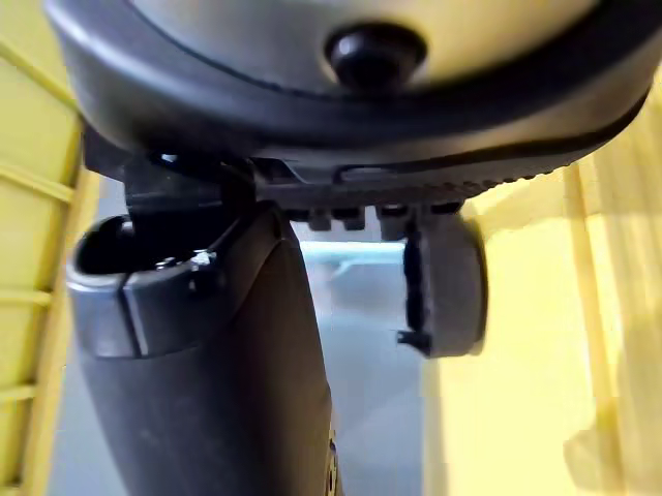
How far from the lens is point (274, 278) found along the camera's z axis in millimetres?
70

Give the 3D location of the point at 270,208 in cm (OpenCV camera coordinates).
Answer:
(-1.6, -1.1, 7.6)

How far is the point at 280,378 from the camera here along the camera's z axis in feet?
0.215

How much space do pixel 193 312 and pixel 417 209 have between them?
0.078 metres

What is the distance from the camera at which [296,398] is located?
71 millimetres

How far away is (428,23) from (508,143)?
0.029 m

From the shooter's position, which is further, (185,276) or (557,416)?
(557,416)

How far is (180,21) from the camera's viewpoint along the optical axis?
4.8 centimetres

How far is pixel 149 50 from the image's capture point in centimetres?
5.1

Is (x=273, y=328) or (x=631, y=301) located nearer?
(x=273, y=328)

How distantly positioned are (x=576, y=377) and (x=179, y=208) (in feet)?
0.501

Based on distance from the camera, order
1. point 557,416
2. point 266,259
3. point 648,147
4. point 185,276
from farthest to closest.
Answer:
point 557,416 > point 648,147 > point 266,259 > point 185,276

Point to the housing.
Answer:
[447, 284]

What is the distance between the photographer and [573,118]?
0.198ft

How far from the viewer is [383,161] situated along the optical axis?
6.4cm

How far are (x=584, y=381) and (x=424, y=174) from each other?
0.367ft

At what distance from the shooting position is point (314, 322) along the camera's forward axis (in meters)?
0.097

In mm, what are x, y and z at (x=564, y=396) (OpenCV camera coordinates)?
(95, 60, 131)
